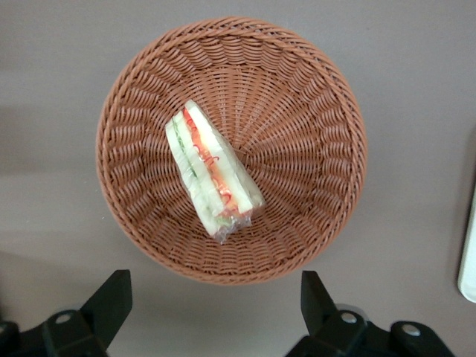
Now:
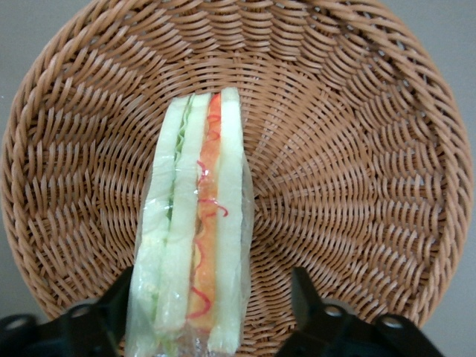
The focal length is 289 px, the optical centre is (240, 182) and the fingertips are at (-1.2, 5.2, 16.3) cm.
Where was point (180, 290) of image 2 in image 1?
[215, 198]
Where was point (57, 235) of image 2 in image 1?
[155, 231]
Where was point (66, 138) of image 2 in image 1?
[129, 179]
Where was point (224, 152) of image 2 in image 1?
[202, 133]
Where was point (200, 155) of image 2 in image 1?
[192, 141]
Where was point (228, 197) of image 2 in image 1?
[215, 151]
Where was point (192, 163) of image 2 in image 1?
[191, 147]
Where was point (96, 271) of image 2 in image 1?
[185, 240]
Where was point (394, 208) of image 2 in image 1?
[328, 132]
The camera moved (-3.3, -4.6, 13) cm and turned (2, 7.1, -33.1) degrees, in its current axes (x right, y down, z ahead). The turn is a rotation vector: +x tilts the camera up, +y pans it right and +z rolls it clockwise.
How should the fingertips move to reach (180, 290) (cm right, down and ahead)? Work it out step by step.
In image 1: (215, 198)
Lens distortion: small
Corrected for the turn = (215, 198) rotated by (-2, -7.1, 33.1) degrees = (173, 181)
Disparity in y = 181 − 290 = -109 px
Pixels from centre = 181 − 182 = -1 px
Depth = (focal length × move down − pixels from centre × move ahead) ÷ disparity = (289 × (-4.6) − (-1) × 13) ÷ (-109) = (-1329.4 − (-13)) ÷ (-109) = -1316.4 ÷ (-109) = 12.1 cm
Right of the camera = (x − centre x) × depth ÷ focal length = (180 − 240) × 12.1 ÷ 289 = -2.5 cm
Down from the camera = (y − centre y) × depth ÷ focal length = (290 − 182) × 12.1 ÷ 289 = 4.5 cm
Offset = (right, down, depth) − fingertips = (-2.5, 4.5, 12.1) − (-1.2, 5.2, 16.3) = (-1.3, -0.7, -4.2) cm
Would the fingertips close on that exact spot? maybe
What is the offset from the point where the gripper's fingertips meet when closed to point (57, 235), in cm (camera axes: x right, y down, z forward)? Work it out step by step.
In image 1: (155, 231)
Lens distortion: small
Corrected for the turn = (155, 231) rotated by (-2, -7.1, 33.1) degrees = (99, 176)
Disparity in y = 176 − 235 = -59 px
Pixels from centre = 176 − 182 = -6 px
Depth = (focal length × move down − pixels from centre × move ahead) ÷ disparity = (289 × (-4.6) − (-6) × 13) ÷ (-59) = (-1329.4 − (-78)) ÷ (-59) = -1251.4 ÷ (-59) = 21.2 cm
Right of the camera = (x − centre x) × depth ÷ focal length = (57 − 240) × 21.2 ÷ 289 = -13.4 cm
Down from the camera = (y − centre y) × depth ÷ focal length = (235 − 182) × 21.2 ÷ 289 = 3.9 cm
Offset = (right, down, depth) − fingertips = (-13.4, 3.9, 21.2) − (-1.2, 5.2, 16.3) = (-12.2, -1.3, 4.9) cm
Would the fingertips close on that exact spot? no
